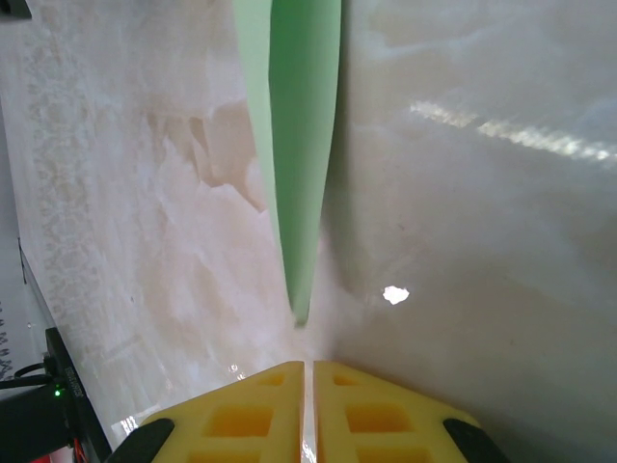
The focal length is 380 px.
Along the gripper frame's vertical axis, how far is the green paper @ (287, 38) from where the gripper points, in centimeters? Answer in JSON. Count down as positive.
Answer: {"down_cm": -7.5}
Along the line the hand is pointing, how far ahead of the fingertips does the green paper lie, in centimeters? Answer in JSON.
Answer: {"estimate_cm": 1.5}
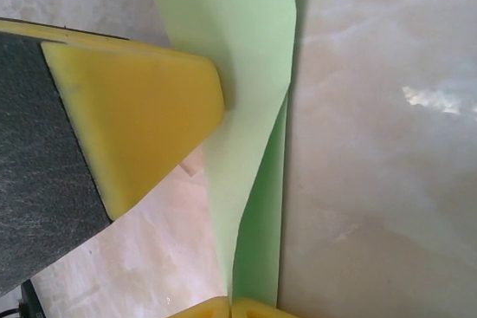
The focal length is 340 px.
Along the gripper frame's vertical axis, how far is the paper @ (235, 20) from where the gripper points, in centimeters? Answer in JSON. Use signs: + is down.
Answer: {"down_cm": -7.3}
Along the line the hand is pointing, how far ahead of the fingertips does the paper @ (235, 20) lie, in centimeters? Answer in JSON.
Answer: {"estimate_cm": 2.4}
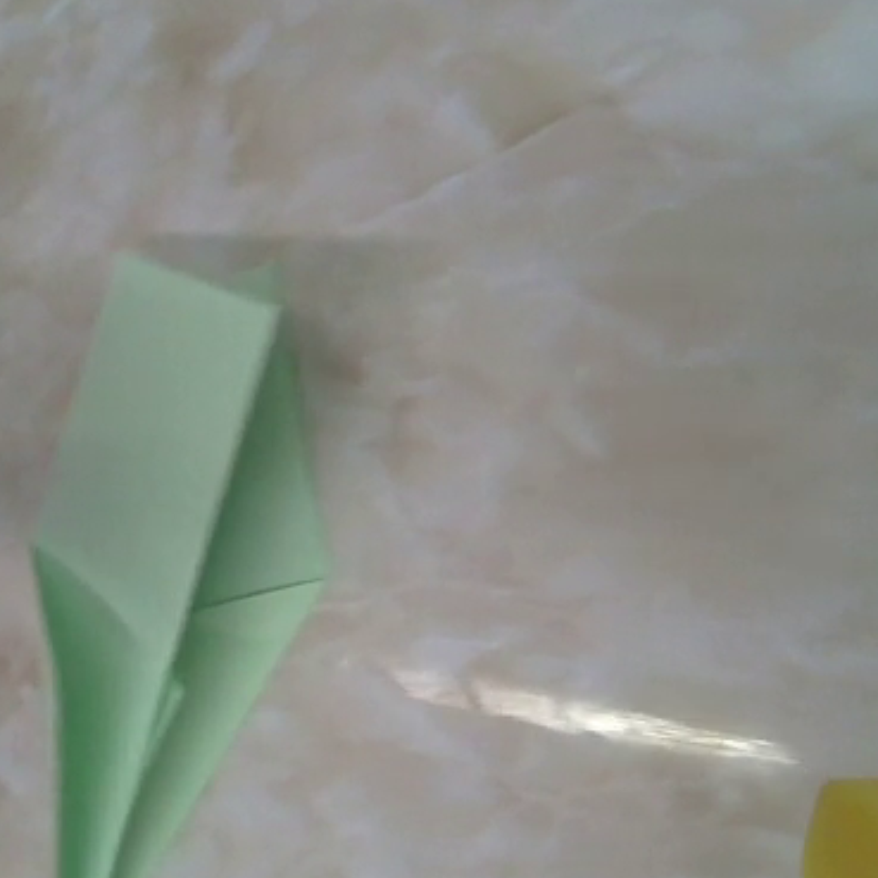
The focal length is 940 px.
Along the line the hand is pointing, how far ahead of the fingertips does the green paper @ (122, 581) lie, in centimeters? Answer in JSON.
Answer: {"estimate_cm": 16.3}
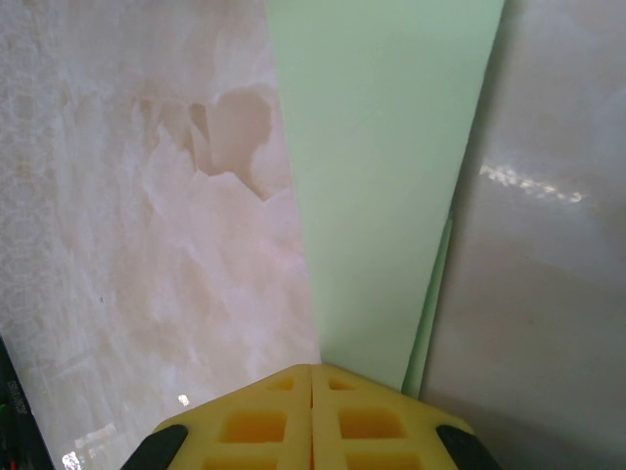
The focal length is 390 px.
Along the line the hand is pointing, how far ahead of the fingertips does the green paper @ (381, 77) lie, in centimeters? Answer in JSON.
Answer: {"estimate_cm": 1.1}
